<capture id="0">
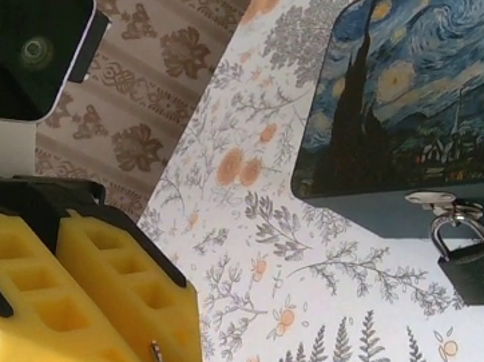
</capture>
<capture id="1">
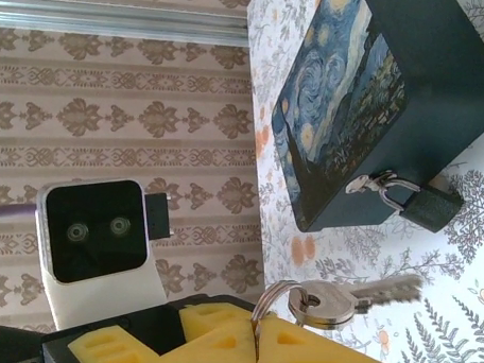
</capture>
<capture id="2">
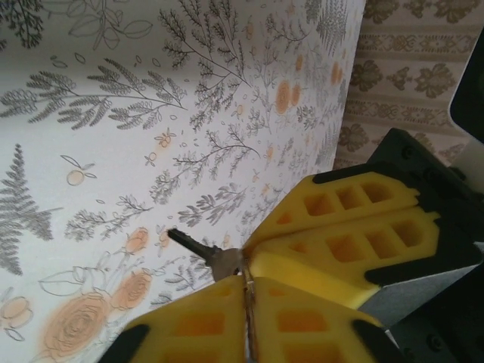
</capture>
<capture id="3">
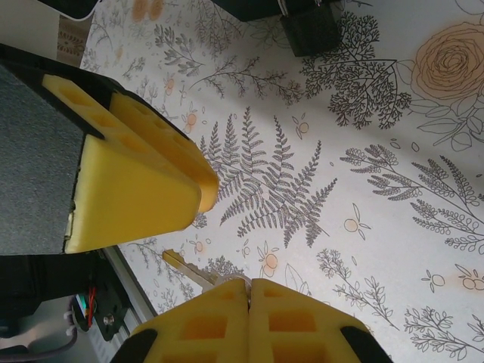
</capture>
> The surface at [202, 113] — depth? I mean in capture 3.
approx. 279 mm
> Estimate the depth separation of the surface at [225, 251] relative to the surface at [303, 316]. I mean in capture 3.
approx. 180 mm
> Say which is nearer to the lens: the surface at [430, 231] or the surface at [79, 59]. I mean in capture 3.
the surface at [430, 231]
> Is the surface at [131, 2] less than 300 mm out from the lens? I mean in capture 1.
no
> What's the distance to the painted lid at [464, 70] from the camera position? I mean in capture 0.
approx. 243 mm
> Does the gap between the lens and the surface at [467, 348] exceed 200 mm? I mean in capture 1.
yes
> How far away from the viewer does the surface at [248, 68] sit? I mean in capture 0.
approx. 581 mm
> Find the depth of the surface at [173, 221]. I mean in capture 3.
approx. 96 mm
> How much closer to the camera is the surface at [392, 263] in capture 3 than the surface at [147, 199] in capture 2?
31 mm
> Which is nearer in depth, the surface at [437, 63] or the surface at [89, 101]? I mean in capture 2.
the surface at [89, 101]
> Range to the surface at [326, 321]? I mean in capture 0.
approx. 343 mm
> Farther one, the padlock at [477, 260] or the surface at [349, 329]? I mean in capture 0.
the surface at [349, 329]
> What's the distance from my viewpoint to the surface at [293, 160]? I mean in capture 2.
approx. 433 mm
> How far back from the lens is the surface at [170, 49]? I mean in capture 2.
approx. 183 mm
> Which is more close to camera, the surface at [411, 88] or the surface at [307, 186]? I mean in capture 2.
the surface at [307, 186]
